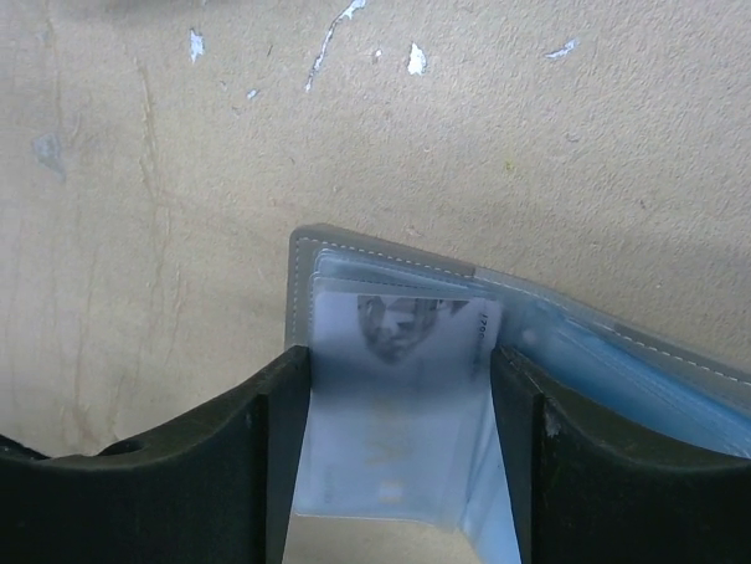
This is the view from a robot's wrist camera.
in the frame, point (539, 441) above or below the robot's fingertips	Below
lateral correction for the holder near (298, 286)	Left by 36 millimetres
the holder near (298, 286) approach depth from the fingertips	30 millimetres
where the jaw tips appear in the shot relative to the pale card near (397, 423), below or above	Above
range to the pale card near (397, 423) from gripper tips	25 millimetres
